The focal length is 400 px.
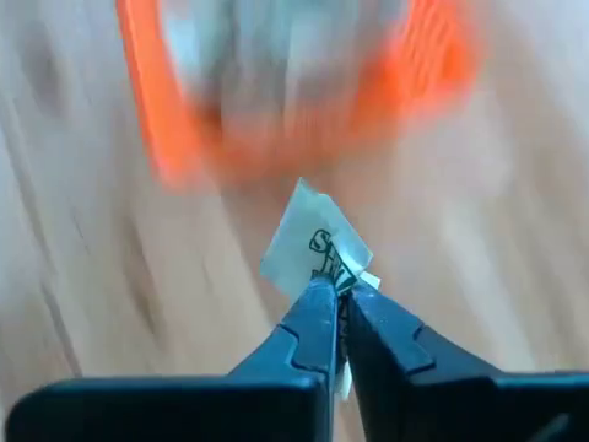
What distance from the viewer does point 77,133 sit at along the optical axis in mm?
205

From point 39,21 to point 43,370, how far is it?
18.1 centimetres

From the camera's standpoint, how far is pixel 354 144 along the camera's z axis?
187mm

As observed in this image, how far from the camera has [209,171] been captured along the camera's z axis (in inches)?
7.62

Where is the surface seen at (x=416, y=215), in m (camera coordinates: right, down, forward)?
(0.055, -0.002, 0.179)

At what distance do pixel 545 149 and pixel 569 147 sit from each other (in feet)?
0.035

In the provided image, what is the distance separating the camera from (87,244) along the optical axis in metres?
0.196

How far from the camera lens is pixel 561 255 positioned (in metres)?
0.169

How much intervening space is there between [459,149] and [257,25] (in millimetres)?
115

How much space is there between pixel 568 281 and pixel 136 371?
0.641 ft

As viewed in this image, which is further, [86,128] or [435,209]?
[86,128]

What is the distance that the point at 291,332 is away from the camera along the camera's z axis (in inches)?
2.87

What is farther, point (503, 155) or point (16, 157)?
point (16, 157)

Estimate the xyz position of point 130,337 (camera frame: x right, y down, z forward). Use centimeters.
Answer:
(-7.6, 5.4, 18.6)

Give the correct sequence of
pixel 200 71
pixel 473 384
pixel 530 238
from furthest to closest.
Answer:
1. pixel 200 71
2. pixel 530 238
3. pixel 473 384

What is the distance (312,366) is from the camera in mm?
61

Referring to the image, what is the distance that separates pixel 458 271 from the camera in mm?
173

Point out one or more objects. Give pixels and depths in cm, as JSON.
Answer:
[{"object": "bin", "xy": [300, 85], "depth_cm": 19.0}]
